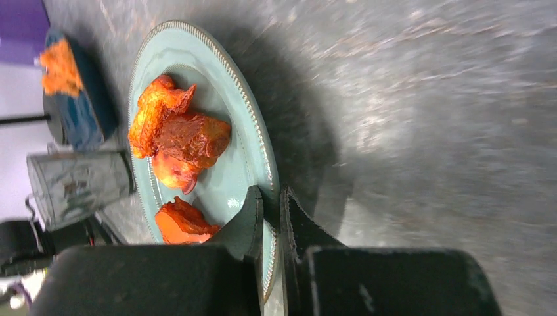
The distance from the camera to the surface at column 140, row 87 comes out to 24.3 centimeters.
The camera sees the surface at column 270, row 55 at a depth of 16.6 centimeters.
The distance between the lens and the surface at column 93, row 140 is 33.1 centimeters.
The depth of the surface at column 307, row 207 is 17.1 centimeters.
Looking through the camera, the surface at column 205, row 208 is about 21.9 centimeters away.
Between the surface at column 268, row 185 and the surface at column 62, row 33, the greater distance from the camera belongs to the surface at column 62, row 33.
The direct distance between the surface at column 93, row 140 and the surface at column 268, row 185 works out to 29.1 centimeters.
